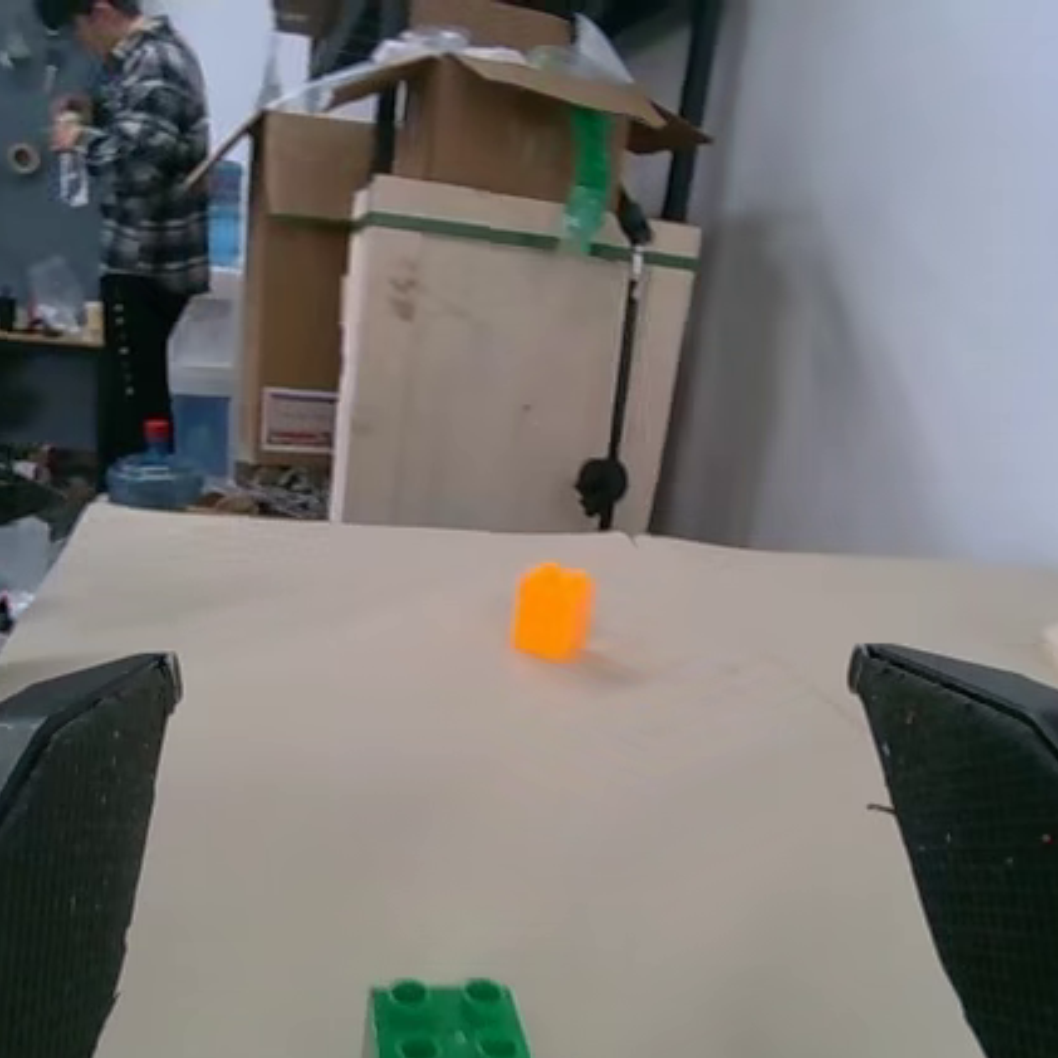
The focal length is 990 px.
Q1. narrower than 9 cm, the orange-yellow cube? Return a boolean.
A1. true

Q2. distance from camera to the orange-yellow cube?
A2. 51 cm

